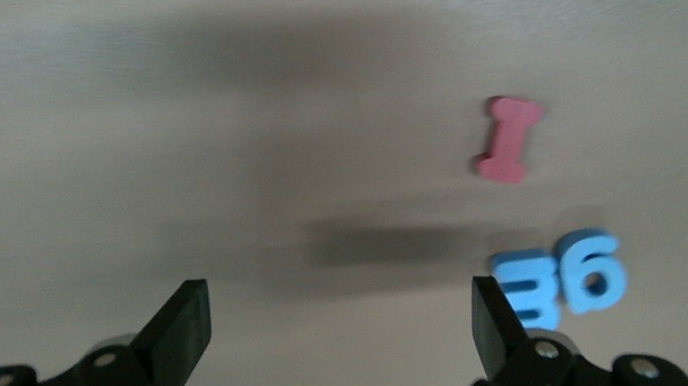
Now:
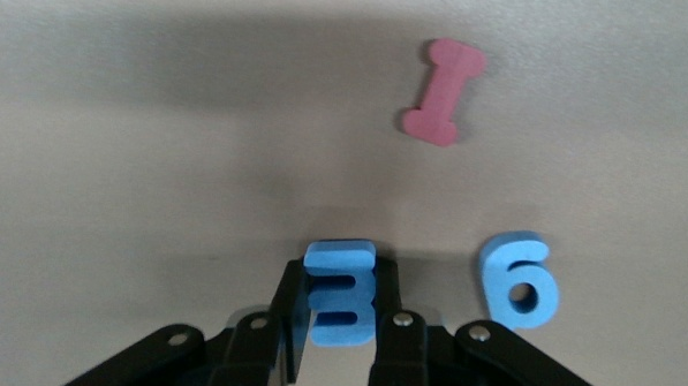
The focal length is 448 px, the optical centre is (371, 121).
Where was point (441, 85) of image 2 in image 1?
[507, 136]
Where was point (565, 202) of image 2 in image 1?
[623, 209]
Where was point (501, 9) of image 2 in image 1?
[547, 62]
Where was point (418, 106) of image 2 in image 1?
[488, 154]
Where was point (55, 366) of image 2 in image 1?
out of view
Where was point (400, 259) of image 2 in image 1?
[489, 276]
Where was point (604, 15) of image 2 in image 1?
[636, 52]
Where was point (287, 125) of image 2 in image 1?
[380, 184]
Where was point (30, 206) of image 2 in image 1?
[177, 281]
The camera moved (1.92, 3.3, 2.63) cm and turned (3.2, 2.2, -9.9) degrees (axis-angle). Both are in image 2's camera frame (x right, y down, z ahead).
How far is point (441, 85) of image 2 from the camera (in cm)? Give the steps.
In image 1: (507, 136)
Lens distortion: small
Corrected for the turn = (507, 136) rotated by (-3.2, -2.2, 9.9) degrees = (482, 182)
Parallax in y = 182 - 85 = 97 px
Pixels from centre = 182 - 121 = 61 px
Depth = (focal length * move down - pixels from centre * move ahead) / parallax = (448 * 3.3 - 61 * 2.63) / 97 = (1478.4 - 160.43) / 97 = 1317.97 / 97 = 13.6 cm
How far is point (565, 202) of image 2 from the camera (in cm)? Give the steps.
In image 1: (623, 209)
Lens distortion: small
Corrected for the turn = (623, 209) rotated by (-3.2, -2.2, 9.9) degrees = (584, 274)
Parallax in y = 274 - 202 = 72 px
Pixels from centre = 274 - 121 = 153 px
Depth = (focal length * move down - pixels from centre * move ahead) / parallax = (448 * 3.3 - 153 * 2.63) / 72 = (1478.4 - 402.39) / 72 = 1076.01 / 72 = 14.9 cm
